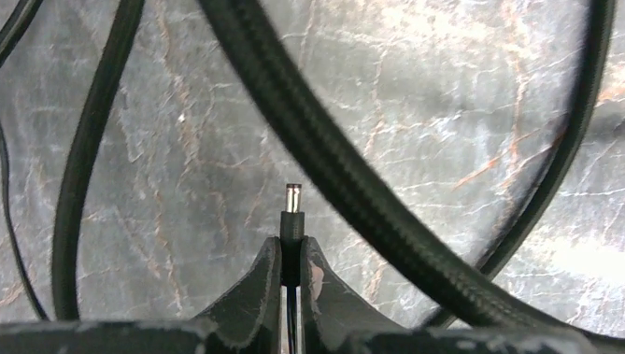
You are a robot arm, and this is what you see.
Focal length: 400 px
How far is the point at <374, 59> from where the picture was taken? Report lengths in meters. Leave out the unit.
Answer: 0.153
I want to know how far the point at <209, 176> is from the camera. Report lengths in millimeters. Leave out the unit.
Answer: 159
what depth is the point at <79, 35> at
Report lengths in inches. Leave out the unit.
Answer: 5.6
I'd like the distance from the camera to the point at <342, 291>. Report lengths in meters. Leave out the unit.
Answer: 0.092
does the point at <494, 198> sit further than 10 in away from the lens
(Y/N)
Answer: N.
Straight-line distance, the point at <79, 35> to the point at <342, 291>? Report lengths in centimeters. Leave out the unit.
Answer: 12.8
